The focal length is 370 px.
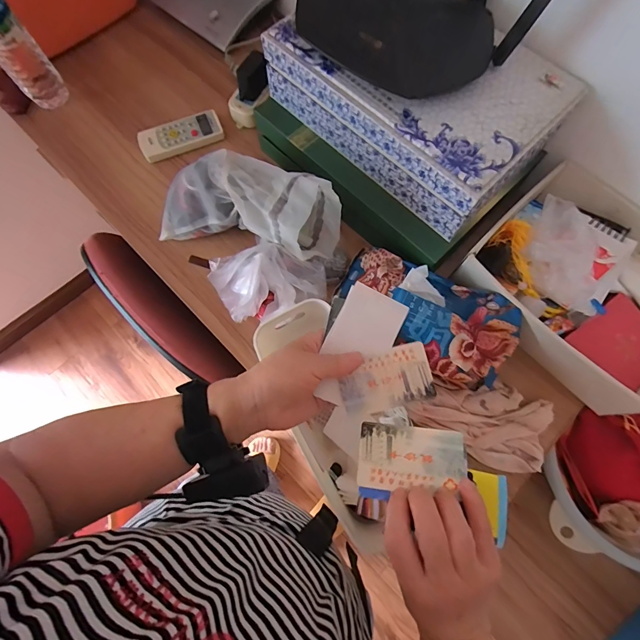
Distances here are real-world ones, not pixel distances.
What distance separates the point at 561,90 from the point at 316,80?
0.919ft

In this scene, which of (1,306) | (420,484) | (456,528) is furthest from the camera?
(1,306)

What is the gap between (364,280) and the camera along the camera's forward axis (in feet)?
1.594

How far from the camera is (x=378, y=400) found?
1.122 ft

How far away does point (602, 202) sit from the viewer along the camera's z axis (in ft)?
1.632

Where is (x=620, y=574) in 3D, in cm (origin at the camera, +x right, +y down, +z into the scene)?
(48.8, 41.4, 60.1)

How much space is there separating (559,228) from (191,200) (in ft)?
1.593

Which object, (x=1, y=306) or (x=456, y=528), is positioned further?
(x=1, y=306)

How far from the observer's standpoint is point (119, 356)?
4.164 ft

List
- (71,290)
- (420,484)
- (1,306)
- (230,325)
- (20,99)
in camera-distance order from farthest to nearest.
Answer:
1. (71,290)
2. (1,306)
3. (20,99)
4. (230,325)
5. (420,484)

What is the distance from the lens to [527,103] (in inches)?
16.11

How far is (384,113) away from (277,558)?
1.521 feet

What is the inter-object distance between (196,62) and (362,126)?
0.455 m

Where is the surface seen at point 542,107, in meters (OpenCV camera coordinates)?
(0.248, -0.236, 0.407)

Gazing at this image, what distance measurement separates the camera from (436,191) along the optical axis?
423mm

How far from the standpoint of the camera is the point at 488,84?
0.420 meters

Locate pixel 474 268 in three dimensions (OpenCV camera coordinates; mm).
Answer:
(194, -65, 462)

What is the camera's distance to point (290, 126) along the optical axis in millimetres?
546

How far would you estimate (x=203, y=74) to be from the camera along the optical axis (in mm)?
682

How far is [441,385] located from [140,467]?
34.6 cm

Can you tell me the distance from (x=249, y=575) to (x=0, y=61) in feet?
2.586

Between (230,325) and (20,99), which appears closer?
(230,325)
